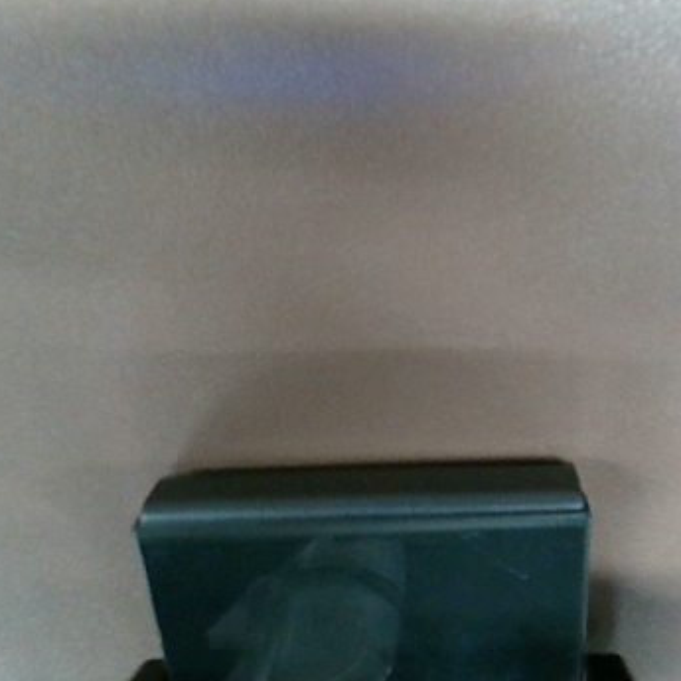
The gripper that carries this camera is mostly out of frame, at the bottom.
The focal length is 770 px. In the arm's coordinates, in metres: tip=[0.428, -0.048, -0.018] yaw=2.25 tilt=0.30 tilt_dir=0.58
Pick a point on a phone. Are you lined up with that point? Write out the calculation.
Phone: pixel (372, 654)
Going straight down, the gripper lands at: (384, 677)
Gap right in the picture ≈ 0.001 m
Gap up in the picture ≈ 0.030 m
Picture right, in the arm's axes = (cos(yaw), sin(yaw)) = (cos(2.25), sin(2.25)) = (-0.628, 0.778)
Picture up, in the arm's axes = (-sin(yaw), cos(yaw)) = (-0.778, -0.628)
Move = gap right × picture right + gap up × picture up = 0.001 × (-0.628, 0.778) + 0.030 × (-0.778, -0.628) = (-0.024, -0.018) m
Goal = tip + move = (0.428, -0.048) + (-0.024, -0.018) = (0.404, -0.066) m
Length of the move = √((-0.024)² + (-0.018)²) = 0.030 m
Lined up (within 0.02 m)? 0.030 ≥ 0.02, so no
